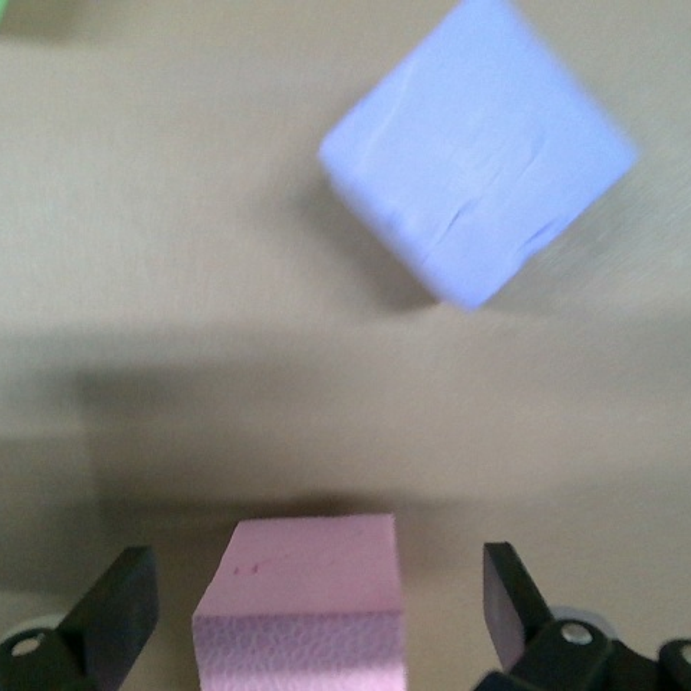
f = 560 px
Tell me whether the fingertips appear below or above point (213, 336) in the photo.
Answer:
The fingertips appear below point (213, 336) in the photo.
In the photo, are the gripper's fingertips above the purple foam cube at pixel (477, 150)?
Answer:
No.
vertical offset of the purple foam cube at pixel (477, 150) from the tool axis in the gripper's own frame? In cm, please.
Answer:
Estimate: 11.2 centimeters up.
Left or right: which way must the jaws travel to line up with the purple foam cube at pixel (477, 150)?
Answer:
Right, judging by the image.
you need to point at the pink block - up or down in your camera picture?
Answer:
Camera frame says down.
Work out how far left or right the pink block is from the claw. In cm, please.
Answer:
That's 0.5 centimeters left.
